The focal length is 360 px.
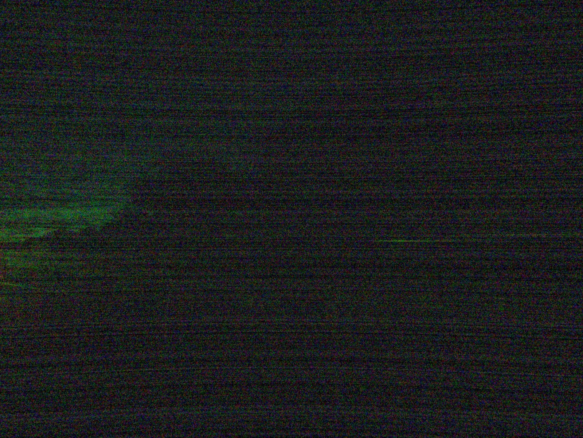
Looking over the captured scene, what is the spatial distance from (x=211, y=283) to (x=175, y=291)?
203 centimetres

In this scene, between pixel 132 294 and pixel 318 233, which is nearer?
pixel 132 294

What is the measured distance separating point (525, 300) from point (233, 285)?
675cm

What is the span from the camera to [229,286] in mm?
6774

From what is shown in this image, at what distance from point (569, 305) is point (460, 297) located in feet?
7.07

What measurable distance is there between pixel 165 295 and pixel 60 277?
5354 millimetres

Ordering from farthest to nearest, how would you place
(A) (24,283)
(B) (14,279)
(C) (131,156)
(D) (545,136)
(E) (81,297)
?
(D) (545,136) → (C) (131,156) → (B) (14,279) → (A) (24,283) → (E) (81,297)

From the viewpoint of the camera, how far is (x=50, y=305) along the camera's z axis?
6.99 metres

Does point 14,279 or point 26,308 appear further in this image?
point 14,279

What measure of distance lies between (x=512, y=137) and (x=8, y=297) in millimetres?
32922

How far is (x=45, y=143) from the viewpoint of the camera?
81.0 feet

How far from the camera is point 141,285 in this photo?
9.87m

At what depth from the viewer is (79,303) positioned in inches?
283

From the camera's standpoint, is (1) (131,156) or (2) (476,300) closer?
(2) (476,300)

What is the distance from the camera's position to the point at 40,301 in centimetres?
736

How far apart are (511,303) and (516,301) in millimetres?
304

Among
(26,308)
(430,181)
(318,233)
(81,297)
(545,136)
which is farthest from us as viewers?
(318,233)

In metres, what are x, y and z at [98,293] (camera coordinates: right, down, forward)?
(-4.67, 1.72, 8.40)

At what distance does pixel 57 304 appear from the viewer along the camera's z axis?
7.05m

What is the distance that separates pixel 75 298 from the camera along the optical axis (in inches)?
305

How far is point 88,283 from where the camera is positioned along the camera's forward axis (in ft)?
32.8

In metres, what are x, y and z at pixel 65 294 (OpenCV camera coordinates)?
(-5.32, 1.71, 8.16)

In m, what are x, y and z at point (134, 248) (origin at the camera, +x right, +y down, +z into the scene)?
(-8.15, 1.46, 18.16)
